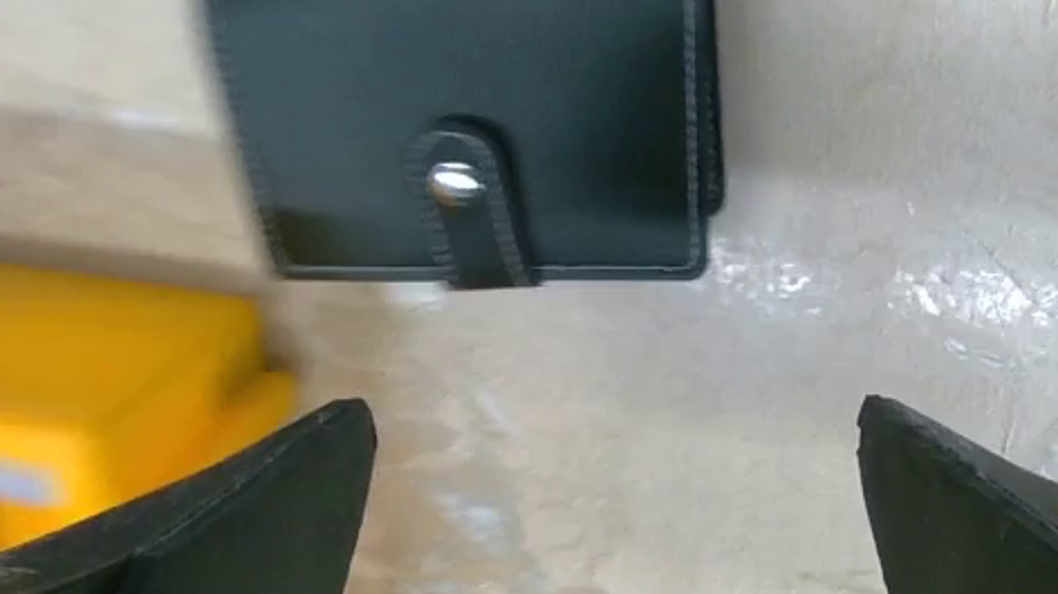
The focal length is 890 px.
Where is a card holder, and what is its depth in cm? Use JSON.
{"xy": [474, 88], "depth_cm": 17.9}
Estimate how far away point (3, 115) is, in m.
0.220
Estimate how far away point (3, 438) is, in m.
0.161
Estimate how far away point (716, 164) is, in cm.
18.8
